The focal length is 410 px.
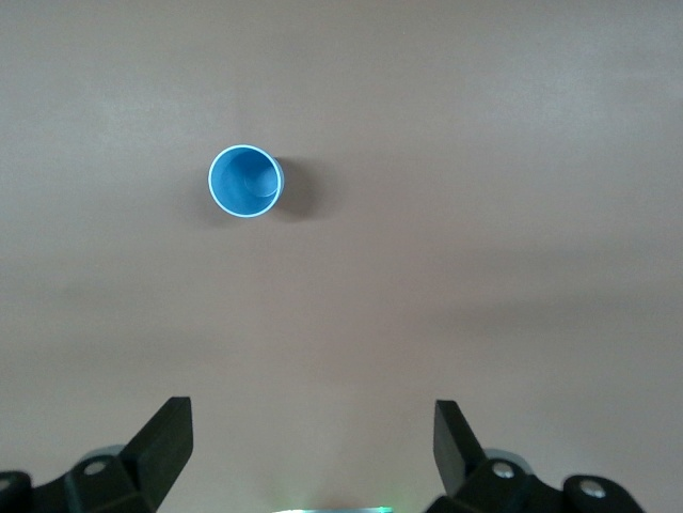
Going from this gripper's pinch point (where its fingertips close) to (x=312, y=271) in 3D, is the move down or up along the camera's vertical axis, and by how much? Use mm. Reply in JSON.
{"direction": "up", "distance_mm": 40}

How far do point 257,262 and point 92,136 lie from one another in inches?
10.77

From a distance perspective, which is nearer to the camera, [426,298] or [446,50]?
[446,50]

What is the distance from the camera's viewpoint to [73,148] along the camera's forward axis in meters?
0.547

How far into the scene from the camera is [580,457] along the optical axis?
637 millimetres

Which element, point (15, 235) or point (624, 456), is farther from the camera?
point (624, 456)

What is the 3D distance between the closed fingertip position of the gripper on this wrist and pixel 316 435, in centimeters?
51.6

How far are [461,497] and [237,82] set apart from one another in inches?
21.35

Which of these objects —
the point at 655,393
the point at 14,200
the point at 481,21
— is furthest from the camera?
the point at 655,393

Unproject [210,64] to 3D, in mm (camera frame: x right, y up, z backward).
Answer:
(-170, 247, -524)

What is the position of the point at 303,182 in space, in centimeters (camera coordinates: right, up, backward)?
(-5.4, 10.2, -55.4)

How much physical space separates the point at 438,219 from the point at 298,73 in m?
0.264

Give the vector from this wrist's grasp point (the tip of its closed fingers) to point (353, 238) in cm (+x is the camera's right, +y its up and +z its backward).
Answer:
(2.4, 8.6, -40.5)

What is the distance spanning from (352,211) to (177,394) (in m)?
0.382

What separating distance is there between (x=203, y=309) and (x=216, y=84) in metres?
0.305

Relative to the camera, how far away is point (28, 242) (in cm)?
57.3

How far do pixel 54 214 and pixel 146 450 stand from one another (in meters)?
0.578

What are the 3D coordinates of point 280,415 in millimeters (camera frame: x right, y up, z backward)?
(-97, -238, -626)

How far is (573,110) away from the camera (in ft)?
1.742

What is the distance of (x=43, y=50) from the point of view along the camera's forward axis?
0.522 m

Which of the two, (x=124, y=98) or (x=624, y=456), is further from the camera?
(x=624, y=456)

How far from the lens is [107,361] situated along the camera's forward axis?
0.610m

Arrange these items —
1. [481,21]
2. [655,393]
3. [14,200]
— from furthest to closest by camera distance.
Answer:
[655,393]
[14,200]
[481,21]

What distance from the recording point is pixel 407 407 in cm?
62.1

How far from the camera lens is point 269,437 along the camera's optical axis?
2.081 ft

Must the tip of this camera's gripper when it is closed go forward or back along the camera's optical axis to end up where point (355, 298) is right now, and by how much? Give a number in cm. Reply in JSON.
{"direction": "forward", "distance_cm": 42.3}

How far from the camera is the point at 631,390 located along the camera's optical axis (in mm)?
612
